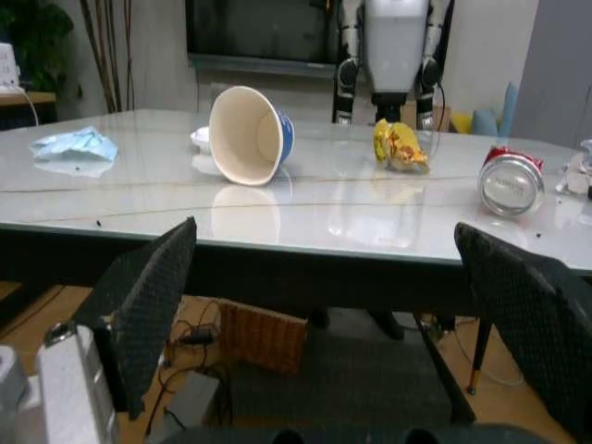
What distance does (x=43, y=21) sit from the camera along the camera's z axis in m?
2.08

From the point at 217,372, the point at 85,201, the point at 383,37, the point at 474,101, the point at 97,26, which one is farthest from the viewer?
the point at 474,101

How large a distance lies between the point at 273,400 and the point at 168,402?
39.0 cm

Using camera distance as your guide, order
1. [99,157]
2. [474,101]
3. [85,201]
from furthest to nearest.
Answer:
1. [474,101]
2. [99,157]
3. [85,201]

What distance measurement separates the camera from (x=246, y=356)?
1.07m

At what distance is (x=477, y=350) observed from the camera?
44.77 inches

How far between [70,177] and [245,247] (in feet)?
0.80

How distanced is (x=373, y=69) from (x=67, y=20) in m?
2.36

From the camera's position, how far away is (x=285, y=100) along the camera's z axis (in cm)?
248.4

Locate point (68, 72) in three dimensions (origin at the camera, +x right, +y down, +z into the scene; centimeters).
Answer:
(-188.9, -93.9, 246.1)

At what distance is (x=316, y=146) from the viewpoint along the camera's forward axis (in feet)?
1.94

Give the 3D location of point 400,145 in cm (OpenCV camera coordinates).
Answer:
(16.9, -9.3, 47.8)

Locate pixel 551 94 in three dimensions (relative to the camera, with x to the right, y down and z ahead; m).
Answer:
(1.242, -0.465, 1.442)

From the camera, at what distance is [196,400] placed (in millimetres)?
1036

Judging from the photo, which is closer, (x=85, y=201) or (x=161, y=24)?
(x=85, y=201)

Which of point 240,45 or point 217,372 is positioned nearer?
point 217,372

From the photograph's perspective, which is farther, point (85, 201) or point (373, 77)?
point (373, 77)

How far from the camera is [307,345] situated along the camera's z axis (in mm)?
1201

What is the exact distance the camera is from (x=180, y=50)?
2418 millimetres

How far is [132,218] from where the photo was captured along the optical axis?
0.851 feet

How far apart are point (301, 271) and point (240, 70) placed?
2.42 meters

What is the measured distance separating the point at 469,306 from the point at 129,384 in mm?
263

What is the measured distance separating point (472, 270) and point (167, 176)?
0.34m
